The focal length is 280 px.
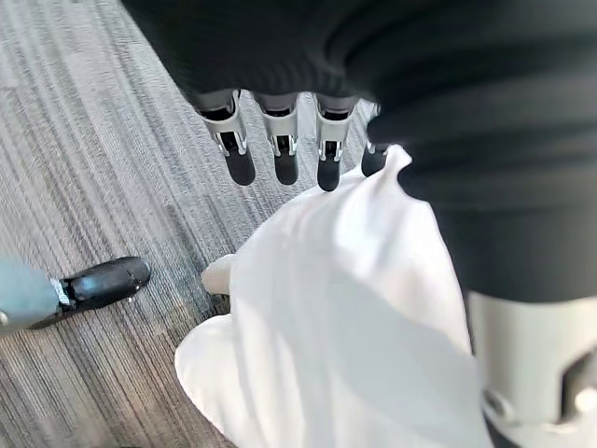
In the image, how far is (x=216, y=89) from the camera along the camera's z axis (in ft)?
0.26

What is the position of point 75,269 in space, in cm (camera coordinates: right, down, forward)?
(-39.7, 6.3, 48.6)

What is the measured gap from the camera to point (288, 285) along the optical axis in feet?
0.59

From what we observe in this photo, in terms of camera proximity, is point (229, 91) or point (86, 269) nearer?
point (229, 91)

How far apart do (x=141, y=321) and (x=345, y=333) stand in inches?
19.44

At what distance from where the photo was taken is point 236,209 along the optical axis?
59.1 centimetres

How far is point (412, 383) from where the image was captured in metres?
0.13

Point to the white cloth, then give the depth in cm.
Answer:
(336, 309), 15.9 cm

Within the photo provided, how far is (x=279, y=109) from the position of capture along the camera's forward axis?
12.7cm

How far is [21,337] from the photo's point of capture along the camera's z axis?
0.46 m

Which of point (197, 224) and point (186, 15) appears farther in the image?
point (197, 224)

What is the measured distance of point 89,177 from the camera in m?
0.51

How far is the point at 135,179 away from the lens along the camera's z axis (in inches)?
20.93

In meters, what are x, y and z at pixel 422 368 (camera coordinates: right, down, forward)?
(0.054, 0.063, 0.132)

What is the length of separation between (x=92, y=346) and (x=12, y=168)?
328 millimetres

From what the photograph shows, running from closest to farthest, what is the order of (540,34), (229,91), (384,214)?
(540,34)
(229,91)
(384,214)

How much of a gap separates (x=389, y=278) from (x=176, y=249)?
0.49 meters

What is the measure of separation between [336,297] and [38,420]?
0.60m
